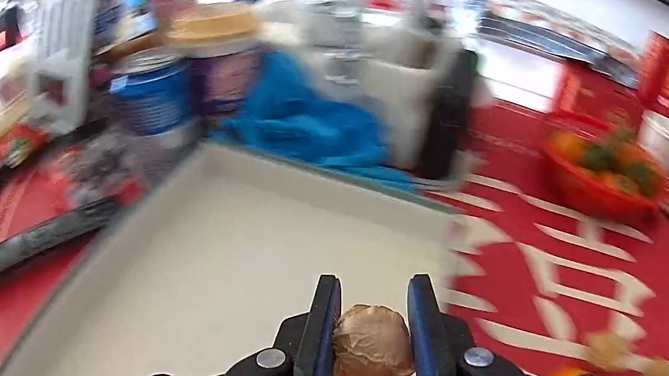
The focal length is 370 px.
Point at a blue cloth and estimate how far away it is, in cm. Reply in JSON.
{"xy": [315, 132], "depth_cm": 28.5}
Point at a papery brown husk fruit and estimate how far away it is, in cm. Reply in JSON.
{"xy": [373, 361], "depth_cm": 9.2}
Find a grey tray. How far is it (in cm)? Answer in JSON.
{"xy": [187, 265], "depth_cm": 22.7}
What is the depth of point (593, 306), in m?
0.241
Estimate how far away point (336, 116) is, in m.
0.311
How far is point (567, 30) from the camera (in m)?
1.286
